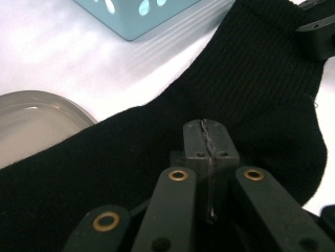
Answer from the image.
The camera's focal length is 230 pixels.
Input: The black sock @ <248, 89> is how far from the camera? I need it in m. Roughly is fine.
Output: ~0.12 metres
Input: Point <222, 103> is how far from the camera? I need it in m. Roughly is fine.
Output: ~0.12 metres
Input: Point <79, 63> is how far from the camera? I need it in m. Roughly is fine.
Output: ~0.14 metres
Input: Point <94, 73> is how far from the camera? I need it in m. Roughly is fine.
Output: ~0.14 metres
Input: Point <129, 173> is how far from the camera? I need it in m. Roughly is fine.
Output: ~0.10 metres
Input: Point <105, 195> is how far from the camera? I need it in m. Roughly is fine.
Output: ~0.09 metres
